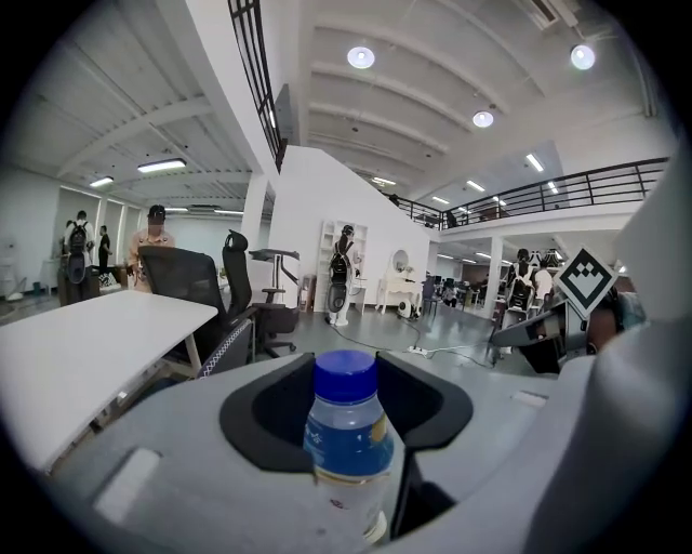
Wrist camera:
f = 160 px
From where this photo was taken, how far away is the surface at (x=465, y=339)? The depth of the surface at (x=465, y=339) is 2.39m.
How much more remote from the camera is the surface at (x=387, y=148) than the surface at (x=375, y=297)? With the surface at (x=375, y=297) set to zero depth, the surface at (x=387, y=148) sits at 1.88m.
What depth does the camera see the surface at (x=451, y=215) at? Along the camera's viewing axis, the surface at (x=451, y=215) is 5.62m out.
